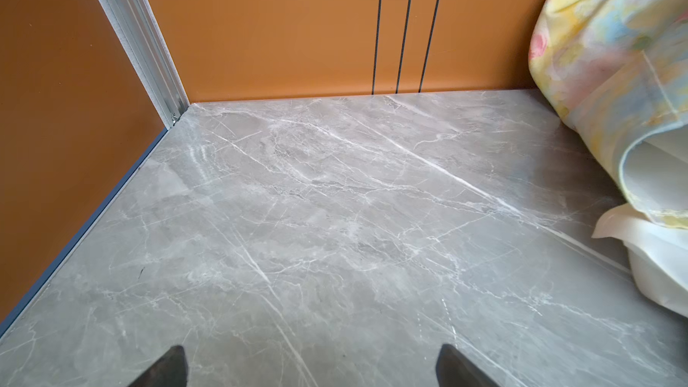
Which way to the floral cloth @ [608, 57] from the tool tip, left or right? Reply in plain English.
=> For alignment with the floral cloth @ [608, 57], the direction of travel is right.
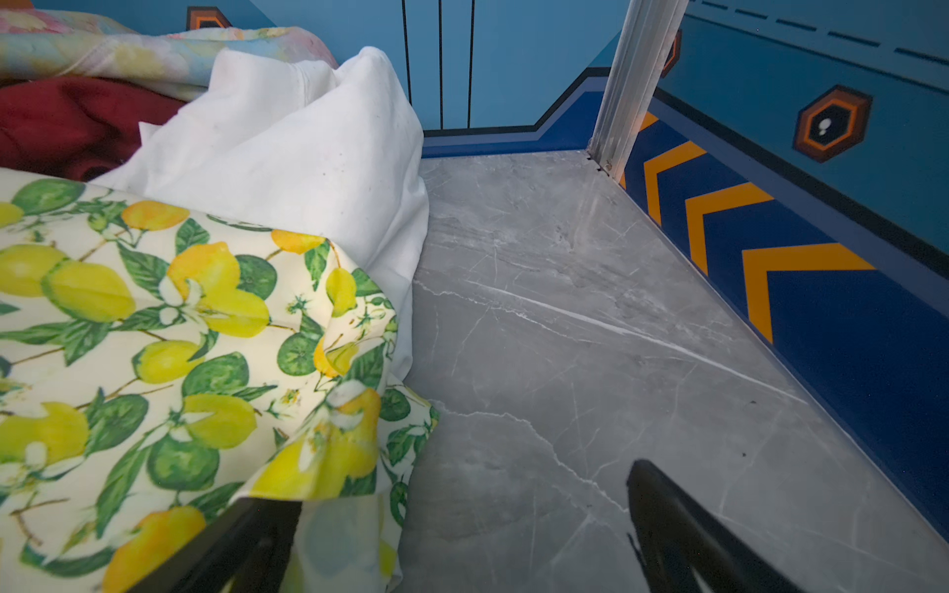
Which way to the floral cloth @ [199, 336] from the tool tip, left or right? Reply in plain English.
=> For alignment with the floral cloth @ [199, 336], the direction of travel is left.
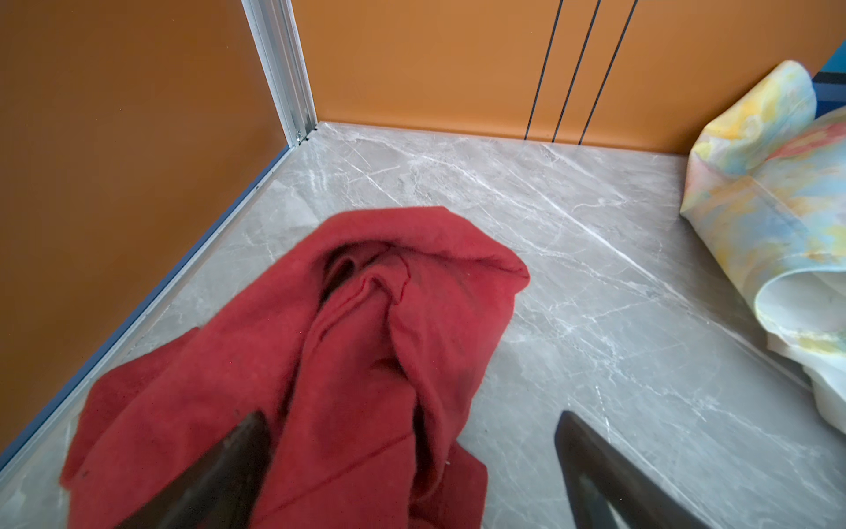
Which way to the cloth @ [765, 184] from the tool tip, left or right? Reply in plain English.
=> For alignment with the cloth @ [765, 184], the direction of travel is right.
